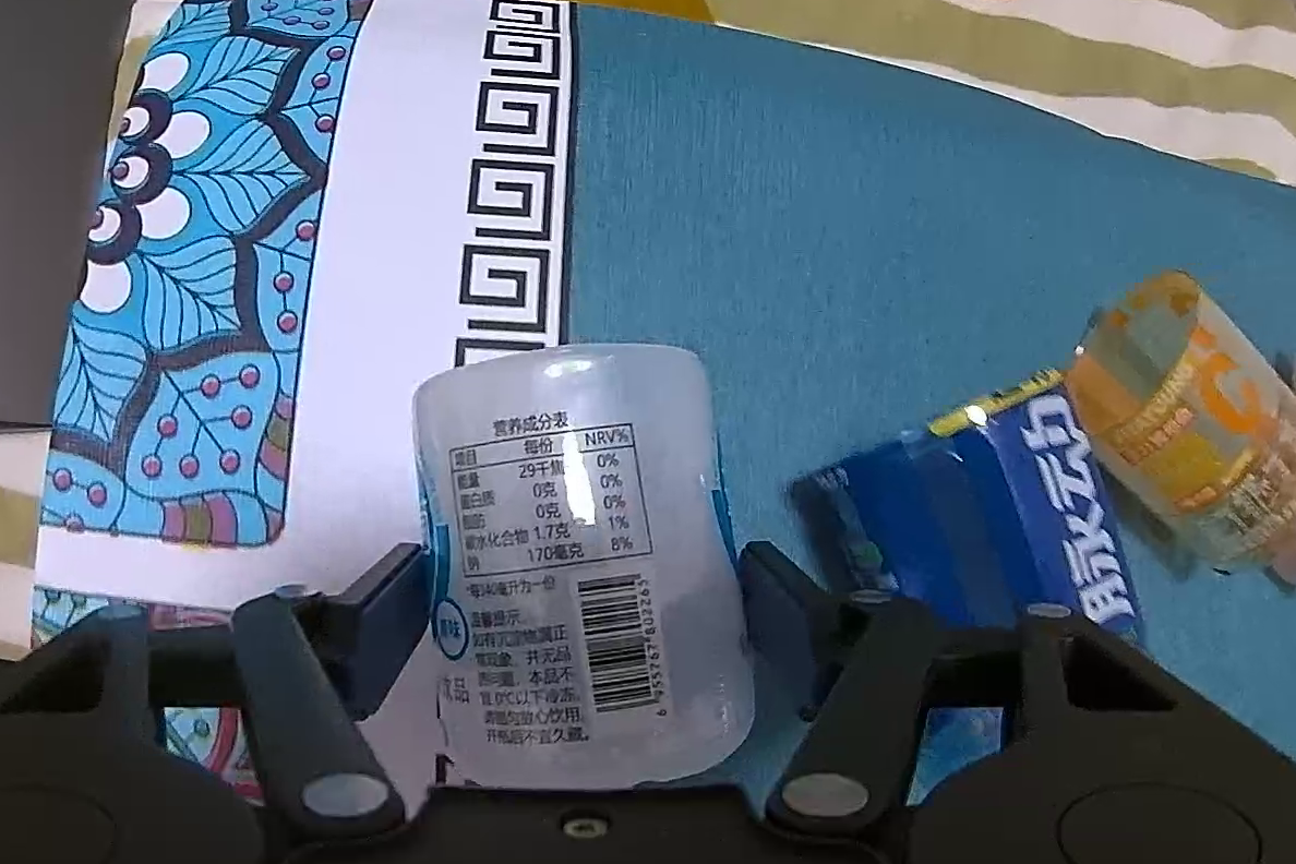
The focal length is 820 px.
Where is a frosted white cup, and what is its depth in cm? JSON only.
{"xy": [582, 556], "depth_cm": 12.3}
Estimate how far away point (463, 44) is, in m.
0.217
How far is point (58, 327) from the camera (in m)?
0.359
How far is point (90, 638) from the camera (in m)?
0.082
